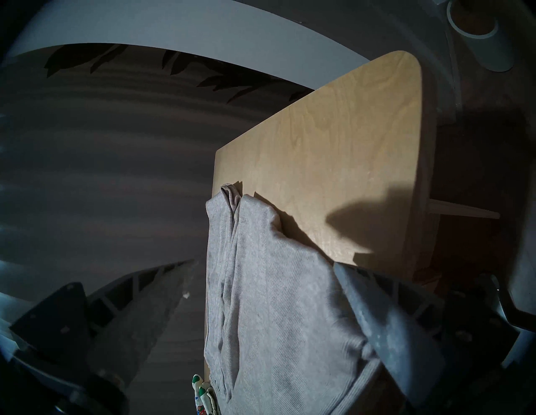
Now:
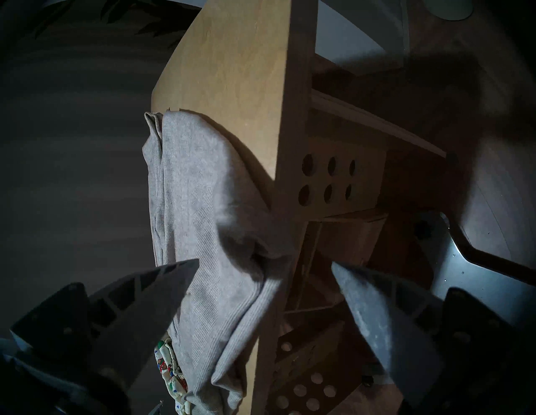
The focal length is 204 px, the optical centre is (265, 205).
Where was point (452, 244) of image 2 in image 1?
[499, 306]
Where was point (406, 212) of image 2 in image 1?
[460, 274]
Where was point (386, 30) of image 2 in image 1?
[440, 86]
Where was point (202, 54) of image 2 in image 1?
[291, 160]
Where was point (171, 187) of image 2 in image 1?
[243, 262]
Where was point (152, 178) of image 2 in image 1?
[214, 233]
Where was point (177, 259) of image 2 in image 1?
[240, 328]
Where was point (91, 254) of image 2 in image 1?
hidden
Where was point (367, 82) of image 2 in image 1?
hidden
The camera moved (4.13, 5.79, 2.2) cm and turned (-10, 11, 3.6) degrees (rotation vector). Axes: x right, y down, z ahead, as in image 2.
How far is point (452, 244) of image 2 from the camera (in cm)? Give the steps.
In image 1: (499, 306)
Lens distortion: too large to triangulate
Estimated depth ≈ 50.5 cm
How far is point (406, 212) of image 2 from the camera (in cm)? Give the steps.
In image 1: (460, 274)
Lens distortion: too large to triangulate
Estimated depth ≈ 69.1 cm
